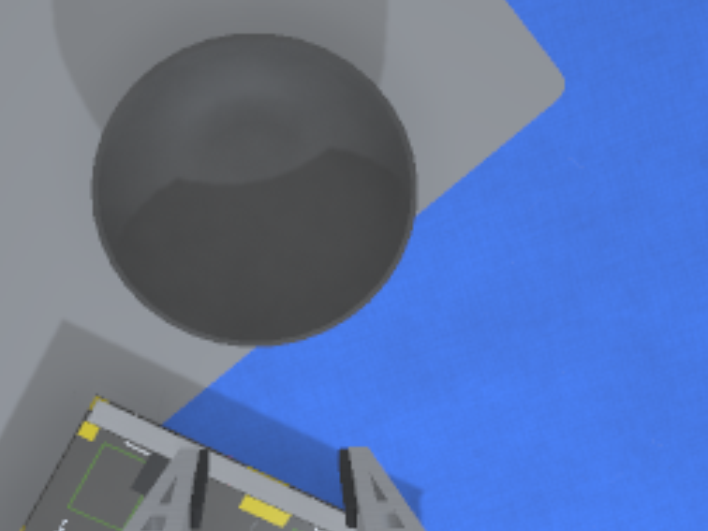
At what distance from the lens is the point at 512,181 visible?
38.9 centimetres

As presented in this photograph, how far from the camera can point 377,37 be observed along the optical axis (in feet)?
1.160

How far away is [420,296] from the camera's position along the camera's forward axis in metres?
0.406

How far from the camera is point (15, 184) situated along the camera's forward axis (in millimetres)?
359

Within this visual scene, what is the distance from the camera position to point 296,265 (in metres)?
0.381

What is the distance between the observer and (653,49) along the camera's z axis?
0.372 m
